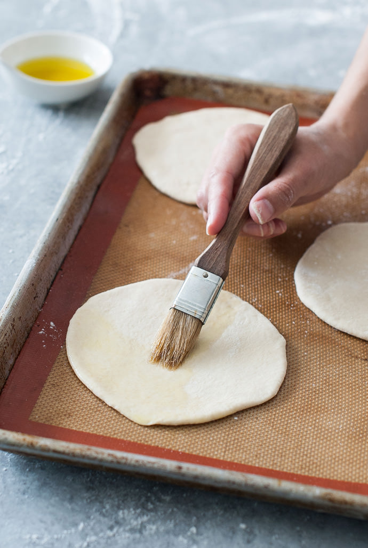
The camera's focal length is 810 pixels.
Of the pastry brush and the dough with oil sheen at [201, 377], the one you would call bigger is the pastry brush.
The physical length of the wooden brush handle comes to roughly 13.1cm.
The estimated depth of the pastry brush from the camera is 54.5cm.
